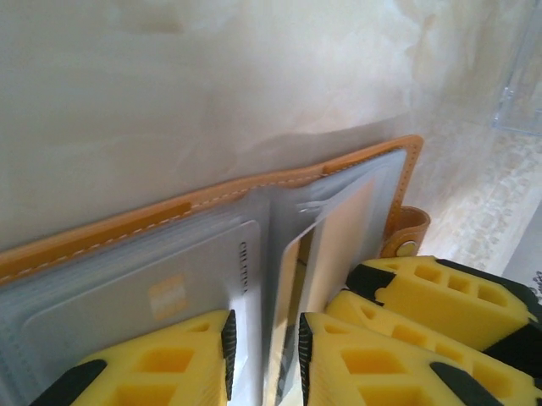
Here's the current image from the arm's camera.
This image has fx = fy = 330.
Input: Which has the larger distance to the camera, the point at (506,309) or the point at (207,172)?
Output: Probably the point at (506,309).
Input: Would you say the point at (181,330) is behind the point at (397,134), depth-wise, from the camera's view? Answer yes or no.
Output: no
Input: What's the z-distance of the point at (74,200) from the camera, in centimeters?
Output: Maybe 6.5 centimeters.
Input: How far does the point at (211,255) lie from the point of view of this shot, in centimeters?
Output: It's roughly 8.6 centimeters from the lens.
Input: Any idea how far the point at (397,134) is from the point at (181,330), in centimeters?
Output: Just about 11.3 centimeters.
Input: From where this photo was taken, how far away is the point at (270,106), in centimeters?
Output: It's roughly 8.8 centimeters from the lens.
Input: What's the distance between the point at (211,255) and the point at (207,172), in centimeters?
Output: Close to 2.1 centimeters.
